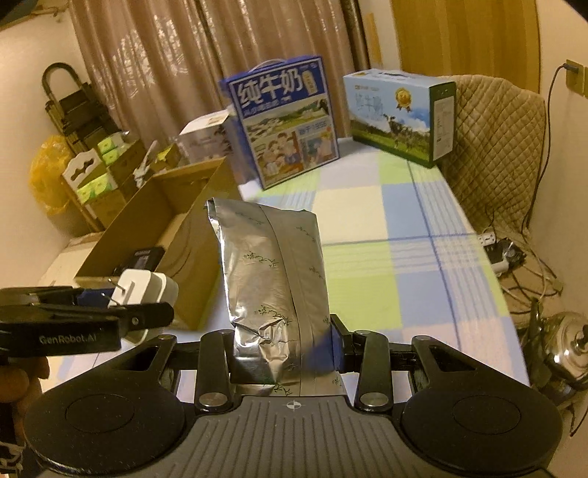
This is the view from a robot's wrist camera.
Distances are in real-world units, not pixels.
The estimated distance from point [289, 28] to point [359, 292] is 1.508 m.
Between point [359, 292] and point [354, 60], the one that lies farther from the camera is point [354, 60].
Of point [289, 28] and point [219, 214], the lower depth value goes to point [219, 214].
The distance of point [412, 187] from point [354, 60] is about 1.138 m.
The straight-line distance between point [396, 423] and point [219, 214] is 0.121 m.
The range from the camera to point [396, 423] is 0.050 m.
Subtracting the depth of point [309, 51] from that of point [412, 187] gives -0.672 m.
